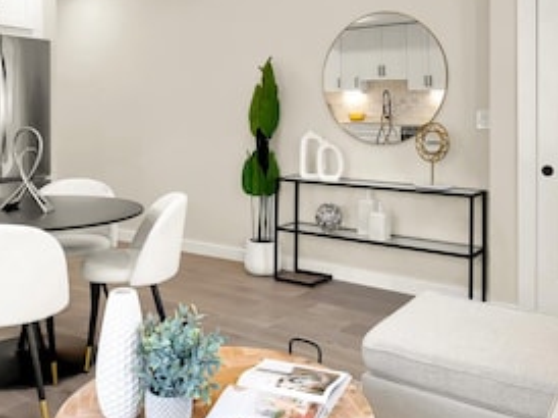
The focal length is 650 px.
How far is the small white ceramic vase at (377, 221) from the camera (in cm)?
444.5
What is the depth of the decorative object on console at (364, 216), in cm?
453.5
